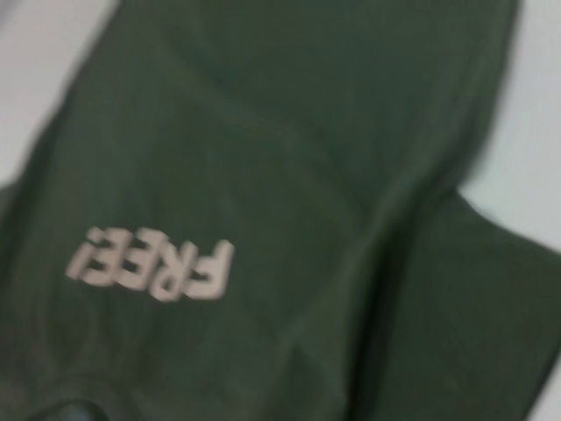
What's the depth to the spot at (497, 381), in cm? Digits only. 27.7
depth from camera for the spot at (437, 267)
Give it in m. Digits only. 0.322
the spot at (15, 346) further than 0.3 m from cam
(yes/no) Yes
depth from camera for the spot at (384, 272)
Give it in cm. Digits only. 33.5
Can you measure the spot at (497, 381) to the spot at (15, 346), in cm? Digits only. 40.4
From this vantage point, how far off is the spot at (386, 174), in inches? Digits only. 14.7
